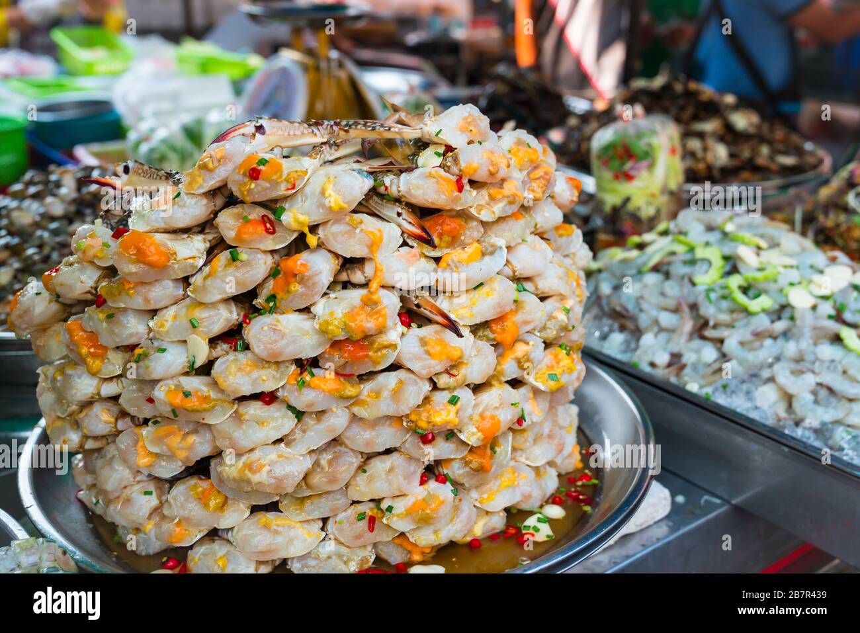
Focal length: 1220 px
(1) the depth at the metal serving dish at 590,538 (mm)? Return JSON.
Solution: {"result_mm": 803}
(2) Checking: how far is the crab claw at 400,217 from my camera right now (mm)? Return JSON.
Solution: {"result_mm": 789}
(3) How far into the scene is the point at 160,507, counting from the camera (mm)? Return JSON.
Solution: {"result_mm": 817}
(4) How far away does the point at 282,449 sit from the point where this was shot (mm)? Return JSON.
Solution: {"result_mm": 781}
